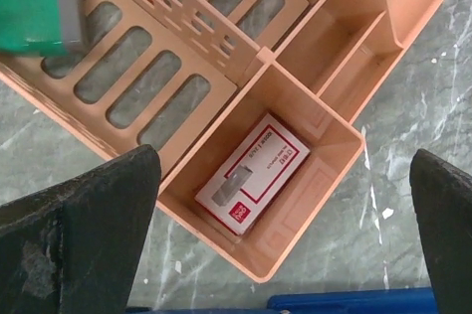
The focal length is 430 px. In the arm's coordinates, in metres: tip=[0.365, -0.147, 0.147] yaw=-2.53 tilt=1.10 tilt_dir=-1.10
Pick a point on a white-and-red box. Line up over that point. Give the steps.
White-and-red box: pixel (247, 182)
Spot straight below the gripper: (236, 169)
Offset right in the picture ≈ 0.006 m
Offset up in the picture ≈ -0.008 m
Picture right, in the arm's axes = (cos(yaw), sin(yaw)) = (cos(-2.53), sin(-2.53)) = (-0.819, -0.574)
Picture up, in the arm's axes = (-sin(yaw), cos(yaw)) = (0.574, -0.819)
Move = offset right × picture right + offset up × picture up = 0.006 × (-0.819, -0.574) + (-0.008) × (0.574, -0.819) = (-0.010, 0.003) m
Goal = tip + move = (0.365, -0.147) + (-0.010, 0.003) = (0.355, -0.144) m
Distance to move = √((-0.010)² + 0.003²) = 0.010 m
Lined up before moving (within 0.02 m)? 0.010 < 0.02, so yes
